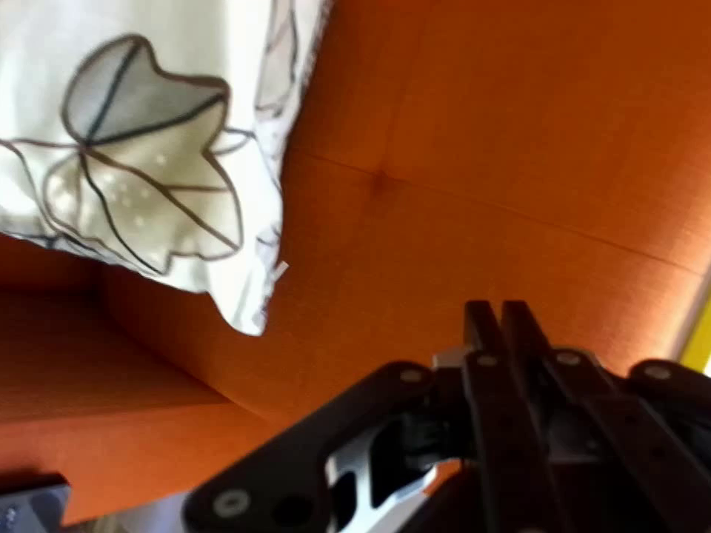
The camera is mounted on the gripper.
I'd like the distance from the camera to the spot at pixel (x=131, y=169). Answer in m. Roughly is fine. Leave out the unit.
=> 0.26
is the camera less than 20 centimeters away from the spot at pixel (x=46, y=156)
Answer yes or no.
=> no
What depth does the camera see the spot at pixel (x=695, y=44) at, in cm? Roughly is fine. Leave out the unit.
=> 28
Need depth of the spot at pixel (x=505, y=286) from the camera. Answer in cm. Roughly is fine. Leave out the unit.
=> 31
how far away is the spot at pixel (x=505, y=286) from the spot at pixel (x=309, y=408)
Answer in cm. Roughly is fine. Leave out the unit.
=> 16
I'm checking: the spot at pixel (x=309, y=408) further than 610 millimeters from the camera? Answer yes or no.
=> no
